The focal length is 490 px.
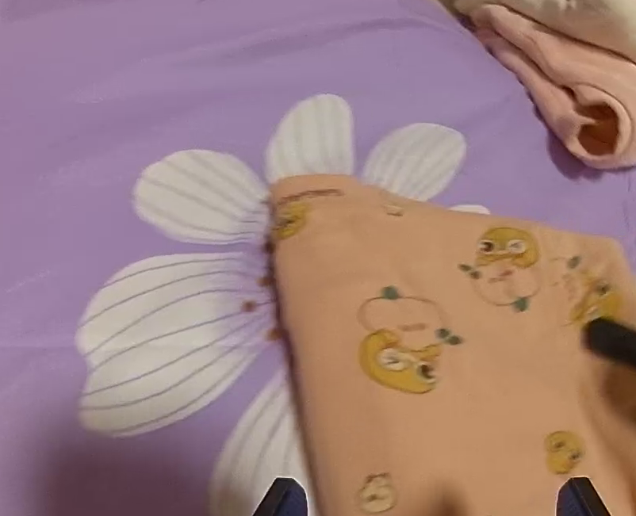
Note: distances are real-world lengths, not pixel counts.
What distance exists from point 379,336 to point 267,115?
157mm

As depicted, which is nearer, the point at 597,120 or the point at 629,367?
the point at 629,367

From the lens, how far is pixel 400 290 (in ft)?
0.686

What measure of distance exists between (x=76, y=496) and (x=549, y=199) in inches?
13.81

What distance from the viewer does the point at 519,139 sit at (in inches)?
13.69

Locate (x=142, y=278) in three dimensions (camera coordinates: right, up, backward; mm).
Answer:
(-75, -6, -200)

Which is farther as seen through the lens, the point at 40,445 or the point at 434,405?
the point at 434,405

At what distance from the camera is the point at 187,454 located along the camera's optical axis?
0.523 ft

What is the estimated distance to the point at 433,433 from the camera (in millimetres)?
171

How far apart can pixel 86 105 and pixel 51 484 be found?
0.194m

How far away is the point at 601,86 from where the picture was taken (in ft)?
1.065

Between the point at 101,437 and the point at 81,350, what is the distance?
0.036 metres

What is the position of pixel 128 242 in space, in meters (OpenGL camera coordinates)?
(-0.086, 0.010, -0.209)

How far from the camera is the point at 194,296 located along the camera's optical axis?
203 mm

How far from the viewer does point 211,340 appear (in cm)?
19.2

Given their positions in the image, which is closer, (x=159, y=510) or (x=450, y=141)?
(x=159, y=510)

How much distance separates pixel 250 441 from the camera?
17.0cm
